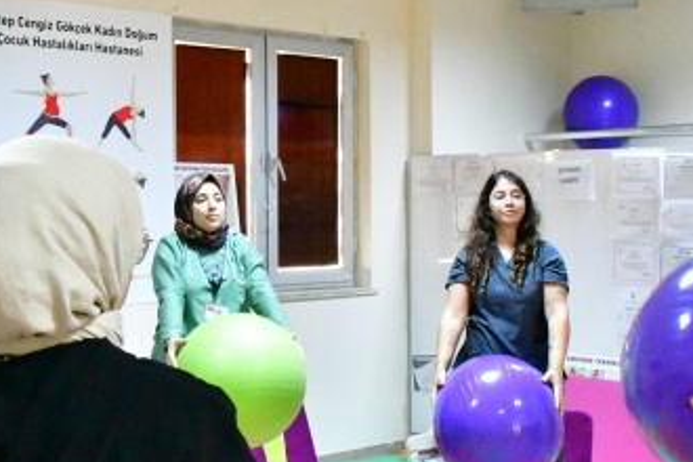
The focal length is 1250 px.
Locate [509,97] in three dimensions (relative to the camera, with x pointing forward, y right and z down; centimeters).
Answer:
(788, 102, -83)

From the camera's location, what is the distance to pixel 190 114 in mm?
6650

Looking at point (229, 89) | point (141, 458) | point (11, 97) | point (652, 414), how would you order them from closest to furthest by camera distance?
point (141, 458) → point (652, 414) → point (11, 97) → point (229, 89)

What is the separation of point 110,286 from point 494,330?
3287 mm

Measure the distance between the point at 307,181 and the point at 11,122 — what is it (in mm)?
2014

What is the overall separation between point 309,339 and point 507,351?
2.45m

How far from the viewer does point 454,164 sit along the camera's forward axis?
7.22 m

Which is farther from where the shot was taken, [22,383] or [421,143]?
[421,143]

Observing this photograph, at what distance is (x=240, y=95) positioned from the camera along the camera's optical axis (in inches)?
270

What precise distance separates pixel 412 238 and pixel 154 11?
7.03 feet

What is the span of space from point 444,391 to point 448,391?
0.04 meters

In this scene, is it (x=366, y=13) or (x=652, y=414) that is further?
(x=366, y=13)

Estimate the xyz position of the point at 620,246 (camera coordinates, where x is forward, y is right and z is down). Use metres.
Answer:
(6.54, 1.43, 0.08)

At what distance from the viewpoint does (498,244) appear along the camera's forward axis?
481cm

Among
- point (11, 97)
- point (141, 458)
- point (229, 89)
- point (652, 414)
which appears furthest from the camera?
point (229, 89)

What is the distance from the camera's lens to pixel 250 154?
22.7 ft

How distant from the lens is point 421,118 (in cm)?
750

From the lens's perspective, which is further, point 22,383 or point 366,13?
point 366,13

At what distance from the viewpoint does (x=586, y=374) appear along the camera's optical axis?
6.53 m

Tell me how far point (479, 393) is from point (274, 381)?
70cm

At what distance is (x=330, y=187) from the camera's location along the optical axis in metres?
7.35

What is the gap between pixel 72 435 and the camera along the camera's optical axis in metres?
1.38

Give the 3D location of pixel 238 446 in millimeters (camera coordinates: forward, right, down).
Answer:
(1469, -127, 253)
